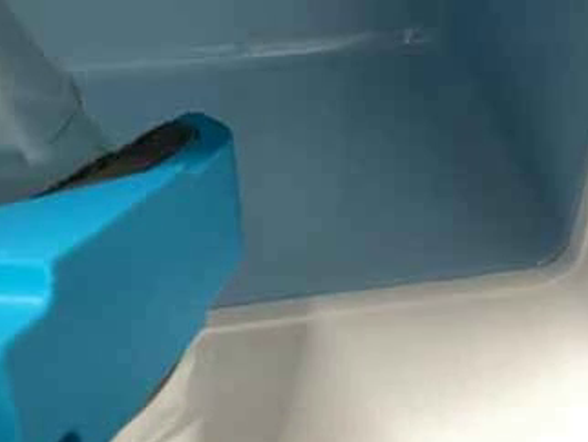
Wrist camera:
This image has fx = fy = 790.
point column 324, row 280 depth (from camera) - 21 centimetres
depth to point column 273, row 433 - 18 centimetres
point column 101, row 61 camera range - 31 centimetres
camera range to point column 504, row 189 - 24 centimetres
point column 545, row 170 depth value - 23 centimetres
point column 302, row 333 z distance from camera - 20 centimetres
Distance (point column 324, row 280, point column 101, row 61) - 15 centimetres
